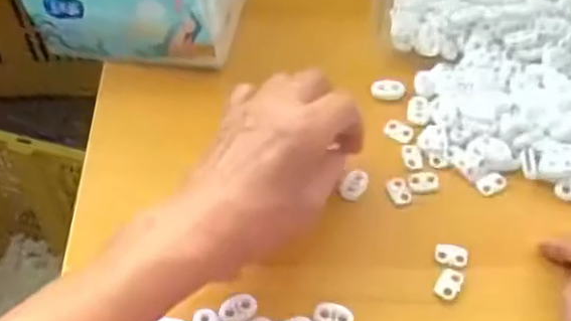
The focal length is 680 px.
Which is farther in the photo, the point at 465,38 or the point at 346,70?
the point at 346,70

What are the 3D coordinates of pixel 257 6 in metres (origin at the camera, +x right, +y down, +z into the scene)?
(-0.024, -0.128, 0.565)

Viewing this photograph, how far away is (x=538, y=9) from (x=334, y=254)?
0.231 metres

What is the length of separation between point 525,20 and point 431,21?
2.53 inches

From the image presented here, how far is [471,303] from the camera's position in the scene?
41.2cm

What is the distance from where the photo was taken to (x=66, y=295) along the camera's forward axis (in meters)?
0.292

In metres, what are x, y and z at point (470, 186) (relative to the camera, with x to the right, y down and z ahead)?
(0.117, 0.017, 0.441)

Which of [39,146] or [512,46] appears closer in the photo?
[512,46]

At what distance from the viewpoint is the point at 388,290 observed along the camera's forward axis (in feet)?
1.390

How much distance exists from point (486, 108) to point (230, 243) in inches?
8.36

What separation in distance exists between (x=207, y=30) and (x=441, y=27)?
0.542ft

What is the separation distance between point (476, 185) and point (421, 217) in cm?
4.3

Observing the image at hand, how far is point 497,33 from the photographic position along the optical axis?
0.490 metres

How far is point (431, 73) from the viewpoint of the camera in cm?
48.3

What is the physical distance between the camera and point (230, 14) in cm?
49.3

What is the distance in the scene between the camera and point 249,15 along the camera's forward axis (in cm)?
56.5

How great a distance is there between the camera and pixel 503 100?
45.8 centimetres

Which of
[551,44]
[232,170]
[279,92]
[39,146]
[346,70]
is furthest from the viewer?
[39,146]

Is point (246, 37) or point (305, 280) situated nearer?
point (305, 280)

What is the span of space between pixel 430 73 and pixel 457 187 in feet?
0.292

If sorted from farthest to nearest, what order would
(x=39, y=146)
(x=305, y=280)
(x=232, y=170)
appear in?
(x=39, y=146) > (x=305, y=280) > (x=232, y=170)

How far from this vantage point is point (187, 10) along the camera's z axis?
455 millimetres

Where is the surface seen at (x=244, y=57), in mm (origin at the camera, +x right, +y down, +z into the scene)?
(-34, -85, 558)
